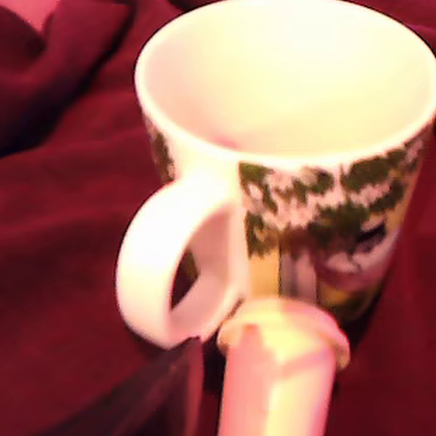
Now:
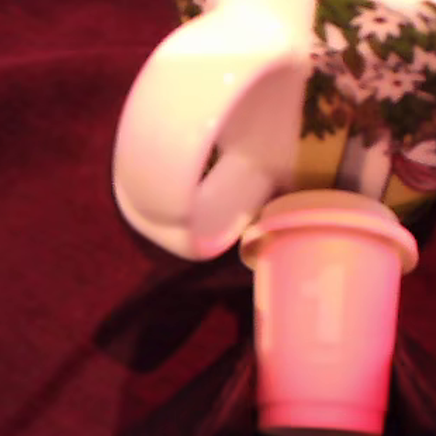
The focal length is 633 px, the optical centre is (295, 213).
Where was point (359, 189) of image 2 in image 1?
[297, 292]
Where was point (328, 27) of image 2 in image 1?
[249, 185]
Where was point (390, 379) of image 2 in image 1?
[323, 429]
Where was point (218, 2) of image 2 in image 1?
[182, 173]
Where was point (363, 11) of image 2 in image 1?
[268, 175]
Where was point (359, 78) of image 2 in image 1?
[276, 214]
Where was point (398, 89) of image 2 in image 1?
[304, 220]
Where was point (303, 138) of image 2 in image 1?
[250, 258]
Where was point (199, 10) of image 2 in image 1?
[172, 179]
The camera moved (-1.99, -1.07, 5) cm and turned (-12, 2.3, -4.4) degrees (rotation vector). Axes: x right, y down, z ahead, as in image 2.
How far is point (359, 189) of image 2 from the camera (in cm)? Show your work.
Match in image 1: (297, 292)
Lens distortion: small
Corrected for the turn = (297, 292) rotated by (12, -2.3, 4.4) degrees = (271, 158)
Shift in x = 271 − 359 = -88 px
Pixels from centre = 271 − 295 = -24 px
Depth = (focal length × move right − pixels from centre × move ahead) / shift = (633 × (-1.99) − (-24) × 5) / (-88) = (-1259.67 − (-120)) / (-88) = -1139.67 / (-88) = 13.0 cm
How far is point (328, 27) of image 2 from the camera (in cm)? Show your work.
Match in image 1: (249, 185)
Lens distortion: small
Corrected for the turn = (249, 185) rotated by (12, -2.3, 4.4) degrees = (229, 44)
Shift in x = 229 − 328 = -99 px
Pixels from centre = 229 − 295 = -66 px
Depth = (focal length × move right − pixels from centre × move ahead) / shift = (633 × (-1.99) − (-66) × 5) / (-99) = (-1259.67 − (-330)) / (-99) = -929.67 / (-99) = 9.4 cm
